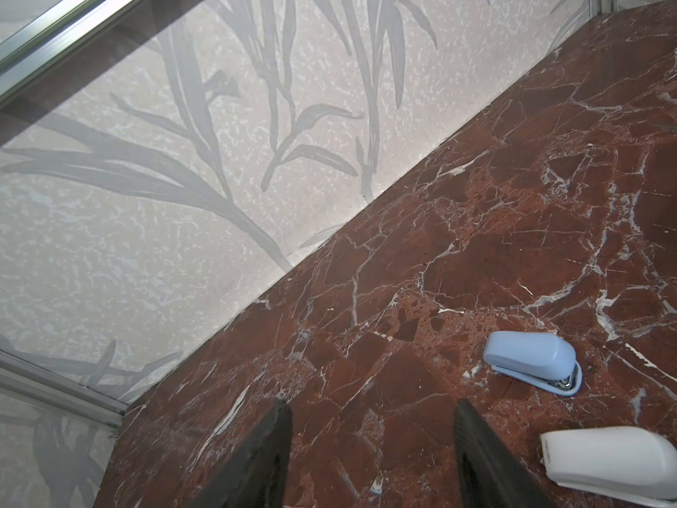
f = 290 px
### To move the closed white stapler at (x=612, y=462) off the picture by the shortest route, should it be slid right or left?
Right

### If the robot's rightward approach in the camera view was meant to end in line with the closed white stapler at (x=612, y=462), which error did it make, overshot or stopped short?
Stopped short

